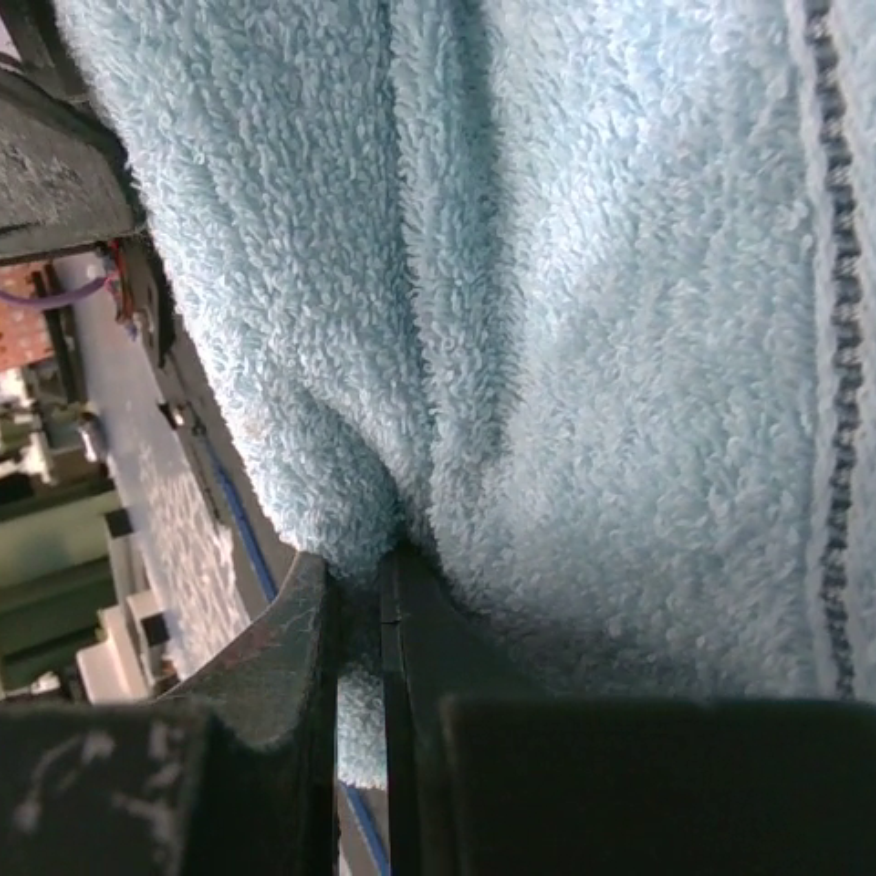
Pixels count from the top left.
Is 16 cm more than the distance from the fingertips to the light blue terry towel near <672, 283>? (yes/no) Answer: yes
